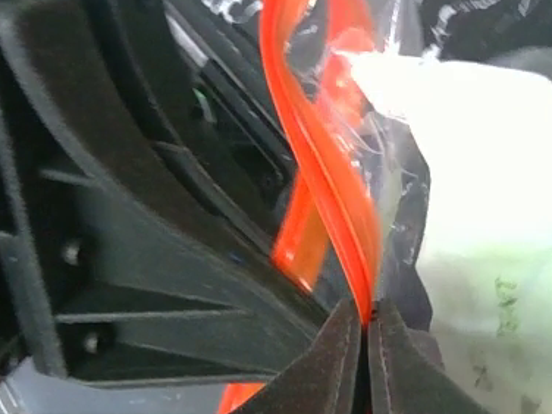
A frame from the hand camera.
In this image, is pixel (28, 193) over 20cm away from the camera? No.
How much distance separates the camera from pixel (66, 213)? 16.0cm.
How far is pixel (301, 216) from where the picture was taken? 16.1cm.
